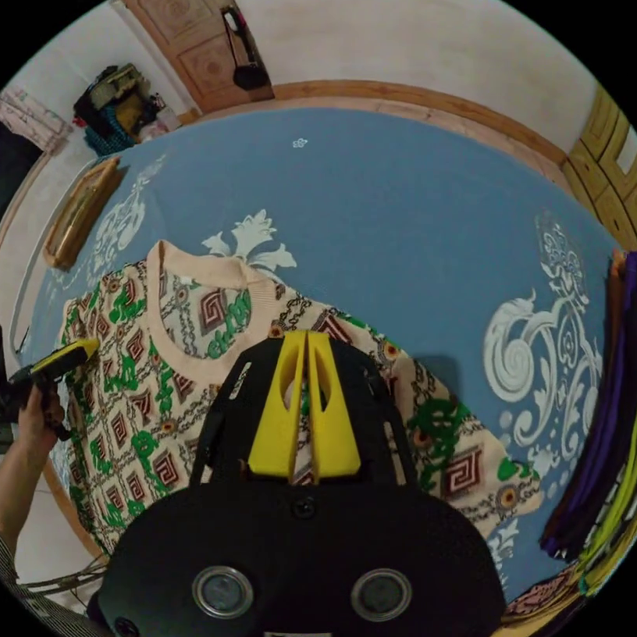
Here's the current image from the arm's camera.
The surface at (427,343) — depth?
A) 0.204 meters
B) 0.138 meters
A

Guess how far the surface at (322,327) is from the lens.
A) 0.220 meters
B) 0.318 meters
A

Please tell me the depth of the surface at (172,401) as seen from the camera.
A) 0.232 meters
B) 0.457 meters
A

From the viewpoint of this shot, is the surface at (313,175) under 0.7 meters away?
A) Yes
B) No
A

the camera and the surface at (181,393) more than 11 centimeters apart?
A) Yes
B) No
A

